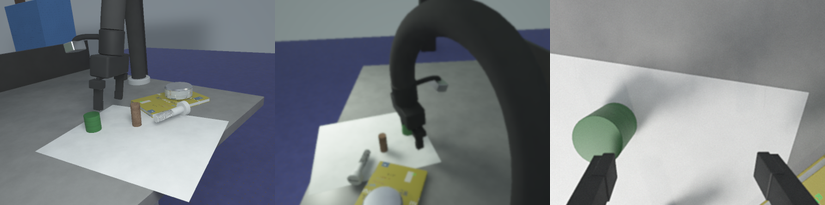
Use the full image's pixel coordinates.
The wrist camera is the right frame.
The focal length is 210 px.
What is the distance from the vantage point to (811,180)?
0.188 metres

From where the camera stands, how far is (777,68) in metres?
0.178

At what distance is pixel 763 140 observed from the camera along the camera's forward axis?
0.632 ft

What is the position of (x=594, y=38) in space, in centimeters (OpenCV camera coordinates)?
(-8.0, -5.5, 17.6)

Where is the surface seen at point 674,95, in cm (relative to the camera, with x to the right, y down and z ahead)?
(-1.2, -0.6, 18.6)

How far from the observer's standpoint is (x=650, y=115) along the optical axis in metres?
0.191

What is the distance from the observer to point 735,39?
0.569ft

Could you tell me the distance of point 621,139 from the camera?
0.502 ft

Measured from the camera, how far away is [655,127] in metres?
0.193

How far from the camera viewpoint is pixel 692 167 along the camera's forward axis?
7.93 inches

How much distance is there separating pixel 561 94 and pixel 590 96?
0.094ft

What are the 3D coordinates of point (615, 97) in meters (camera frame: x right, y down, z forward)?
(-0.065, -0.004, 0.188)

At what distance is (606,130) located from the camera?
15.2cm
